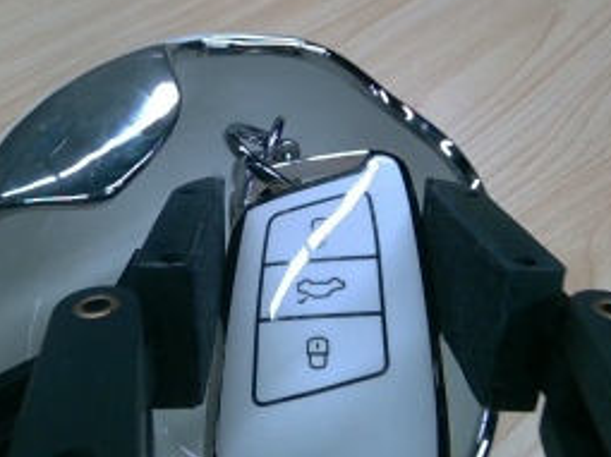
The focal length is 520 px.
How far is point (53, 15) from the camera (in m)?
0.288
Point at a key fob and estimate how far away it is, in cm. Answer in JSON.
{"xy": [327, 407], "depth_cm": 7.6}
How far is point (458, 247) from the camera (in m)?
0.086
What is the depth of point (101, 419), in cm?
5.2
